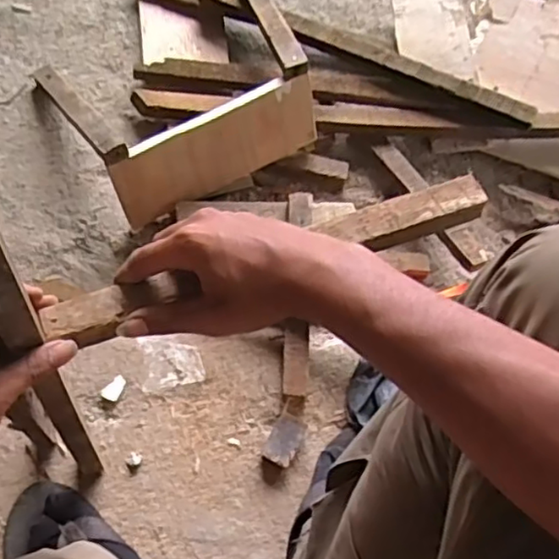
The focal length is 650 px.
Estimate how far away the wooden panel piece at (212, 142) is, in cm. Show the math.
Opposite edges: (117, 196), (312, 104)
Real size ≈ 28.1 cm
Size in the image = √((312 - 117)² + (196 - 104)²) = 216 px
Distance from the camera = focal length × real size / size in the image = 650 × 28.1 / 216 = 84.6 cm
